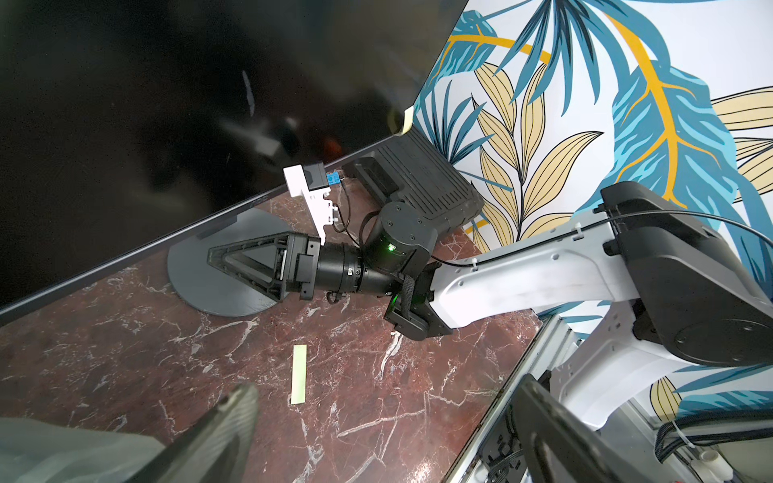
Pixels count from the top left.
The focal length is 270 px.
| remaining gripper advance to the pale green sticky note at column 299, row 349 | 24.1 centimeters. |
| the pale green sticky note L/R of the jaws | Left. |
